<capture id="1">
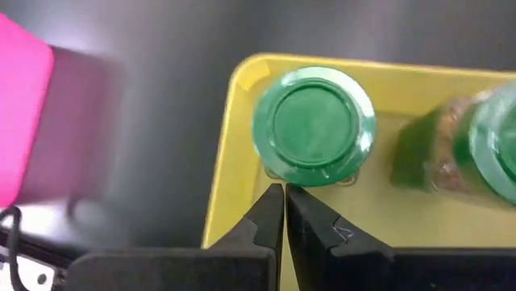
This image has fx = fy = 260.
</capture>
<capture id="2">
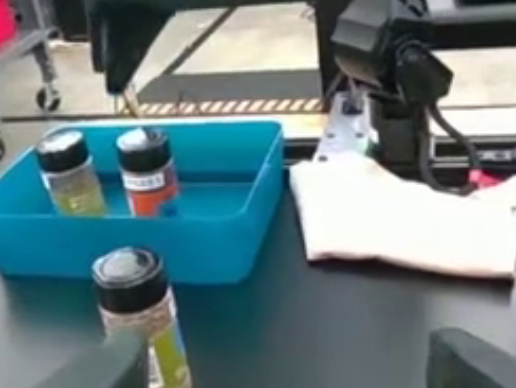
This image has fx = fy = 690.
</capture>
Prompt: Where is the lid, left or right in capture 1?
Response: Right.

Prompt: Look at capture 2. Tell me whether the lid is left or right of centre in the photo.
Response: Left.

